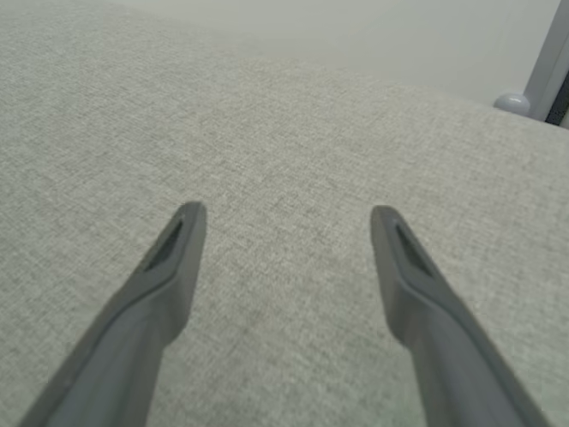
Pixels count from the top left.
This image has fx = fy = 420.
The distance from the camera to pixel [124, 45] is 26.6cm.
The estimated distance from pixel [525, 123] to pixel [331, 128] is 10.9cm.
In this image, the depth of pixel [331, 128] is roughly 19.4cm.
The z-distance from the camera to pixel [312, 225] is 14.3cm.
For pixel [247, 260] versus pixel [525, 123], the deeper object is pixel [525, 123].
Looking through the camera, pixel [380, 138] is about 18.9cm away.
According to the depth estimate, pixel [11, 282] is 12.4cm from the camera.
